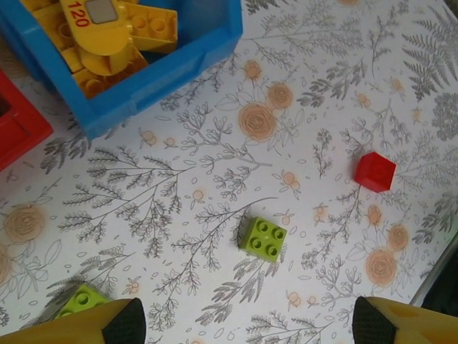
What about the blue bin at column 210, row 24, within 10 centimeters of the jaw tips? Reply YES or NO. NO
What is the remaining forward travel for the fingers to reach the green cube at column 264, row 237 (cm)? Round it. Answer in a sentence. The forward offset of the green cube at column 264, row 237 from the gripper's fingertips along the approach axis is 17 centimeters.
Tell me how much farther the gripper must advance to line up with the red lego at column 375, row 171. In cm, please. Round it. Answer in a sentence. The axial distance from the jaws to the red lego at column 375, row 171 is 24 centimeters.
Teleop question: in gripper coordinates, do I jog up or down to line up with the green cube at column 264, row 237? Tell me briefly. It's down in the gripper's frame.
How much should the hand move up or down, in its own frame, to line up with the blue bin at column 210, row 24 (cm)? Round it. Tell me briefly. Shift 9 centimeters up.
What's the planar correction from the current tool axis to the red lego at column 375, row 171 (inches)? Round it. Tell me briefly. You'd move 5 inches right and 2 inches down.
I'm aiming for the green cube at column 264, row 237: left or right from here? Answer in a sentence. In the photo, the green cube at column 264, row 237 is found to the right of the gripper.
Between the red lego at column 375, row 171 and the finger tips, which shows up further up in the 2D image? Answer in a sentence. The red lego at column 375, row 171 is further up in the 2D image.
